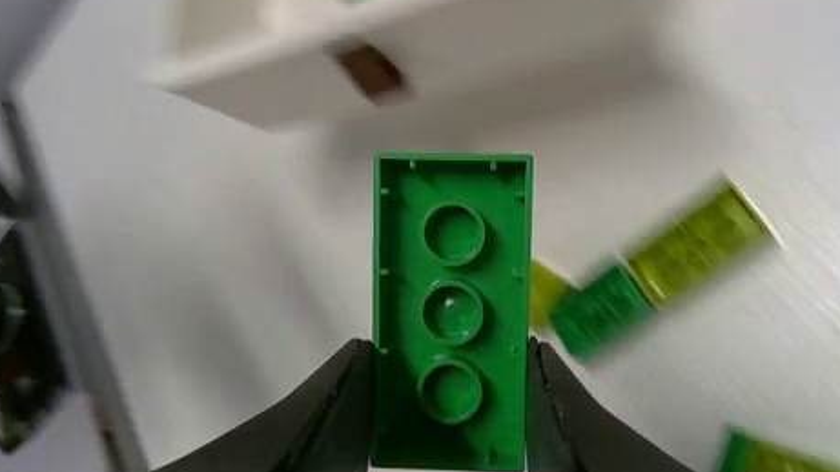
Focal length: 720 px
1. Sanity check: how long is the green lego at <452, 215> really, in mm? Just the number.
63
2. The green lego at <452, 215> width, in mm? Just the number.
31
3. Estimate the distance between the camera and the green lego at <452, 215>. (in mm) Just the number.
144
